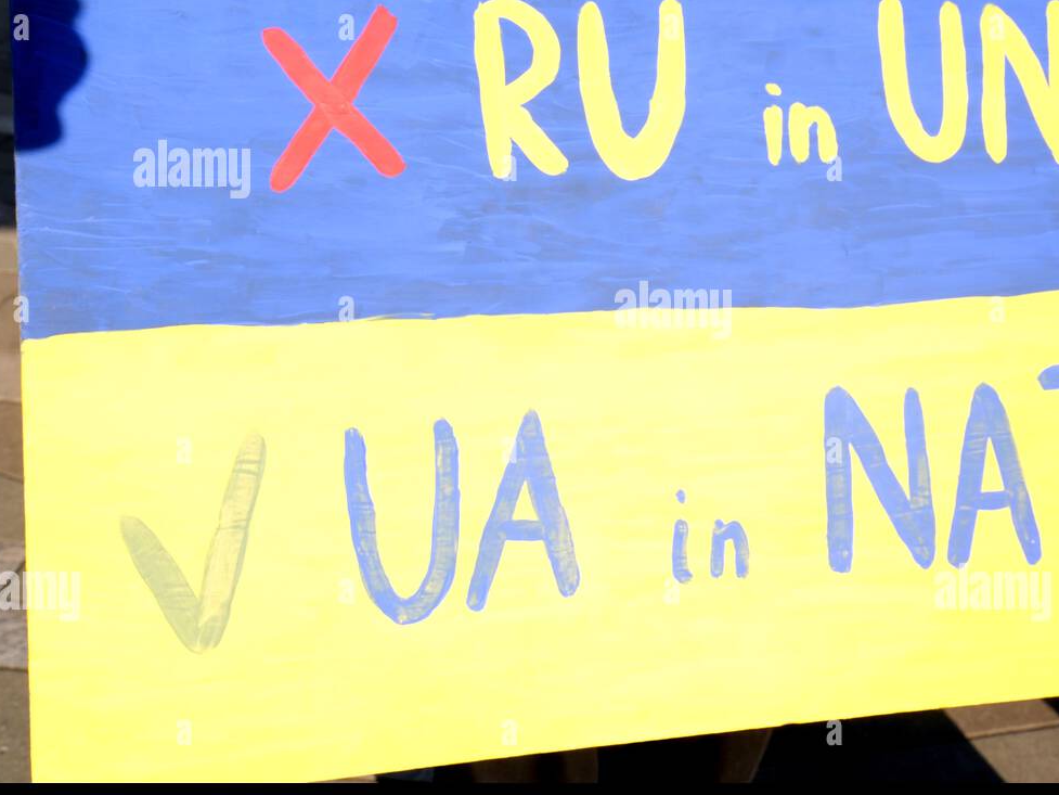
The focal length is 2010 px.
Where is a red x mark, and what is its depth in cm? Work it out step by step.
Pixel: (334, 100)
Edge pixels: (286, 190), (376, 7)
Apparent size = sqrt((376 - 286)^2 + (190 - 7)^2) = 204 px
True size ≈ 12.3 cm
Distance = focal length * true size / apparent size = 2010 * 12.3 / 204 = 121.2 cm
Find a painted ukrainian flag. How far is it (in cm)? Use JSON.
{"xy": [611, 322], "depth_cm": 125.1}
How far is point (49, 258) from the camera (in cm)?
116.9
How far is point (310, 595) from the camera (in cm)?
119.6
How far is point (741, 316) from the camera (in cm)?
127.1
